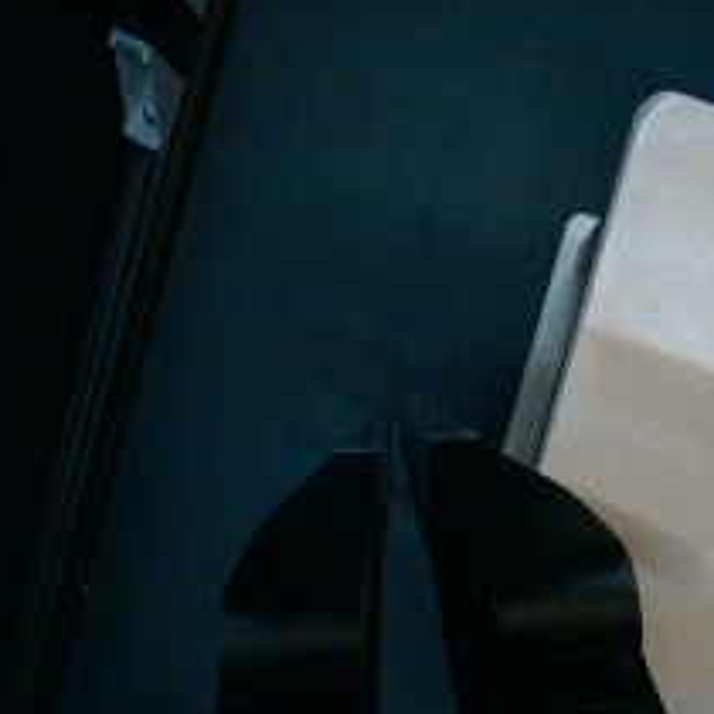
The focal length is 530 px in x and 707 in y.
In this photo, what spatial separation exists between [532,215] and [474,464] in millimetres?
153

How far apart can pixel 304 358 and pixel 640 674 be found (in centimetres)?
19.8

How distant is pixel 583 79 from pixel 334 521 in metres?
0.20

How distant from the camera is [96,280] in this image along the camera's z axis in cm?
26.8

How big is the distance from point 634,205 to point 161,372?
22.3cm

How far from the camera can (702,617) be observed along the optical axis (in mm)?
115

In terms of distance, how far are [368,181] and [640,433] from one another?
0.524 feet

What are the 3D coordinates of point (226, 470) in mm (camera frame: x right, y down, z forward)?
(-63, 41, 262)

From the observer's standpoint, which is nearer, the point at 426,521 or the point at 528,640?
the point at 528,640

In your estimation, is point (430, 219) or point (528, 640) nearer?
point (528, 640)

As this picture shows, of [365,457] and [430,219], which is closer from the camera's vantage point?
[365,457]

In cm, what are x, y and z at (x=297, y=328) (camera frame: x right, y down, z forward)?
(-2.8, -1.0, 25.4)

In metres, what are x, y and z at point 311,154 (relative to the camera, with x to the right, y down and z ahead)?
(-0.021, -0.072, 0.252)

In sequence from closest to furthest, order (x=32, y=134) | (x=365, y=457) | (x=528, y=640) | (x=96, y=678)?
(x=528, y=640), (x=365, y=457), (x=32, y=134), (x=96, y=678)

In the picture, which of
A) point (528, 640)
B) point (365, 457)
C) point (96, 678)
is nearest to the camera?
point (528, 640)

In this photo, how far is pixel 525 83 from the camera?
0.23 meters

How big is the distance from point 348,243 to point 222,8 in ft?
0.34

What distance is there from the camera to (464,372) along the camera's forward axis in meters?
0.24

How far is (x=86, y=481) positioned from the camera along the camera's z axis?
27.6cm

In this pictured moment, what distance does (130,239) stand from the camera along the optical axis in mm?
265

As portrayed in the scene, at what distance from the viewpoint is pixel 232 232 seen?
0.26m

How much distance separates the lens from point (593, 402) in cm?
12.0

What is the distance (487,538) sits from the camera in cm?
8.0
